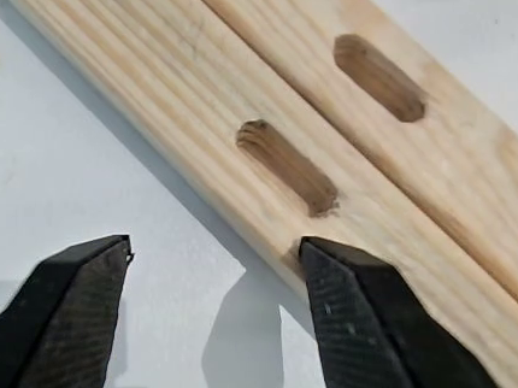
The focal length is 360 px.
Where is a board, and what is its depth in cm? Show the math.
Location: (251, 145)
Edges: (254, 247), (351, 144)
Span in pixels = √((351 - 254)² + (247 - 144)²) = 141 px
Actual span ≈ 3.9 cm
Distance from the camera = focal length × actual span / span in pixels = 360 × 3.9 / 141 = 10.0 cm
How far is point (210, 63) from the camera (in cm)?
10.5
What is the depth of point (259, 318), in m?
0.107
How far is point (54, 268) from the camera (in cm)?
7.2
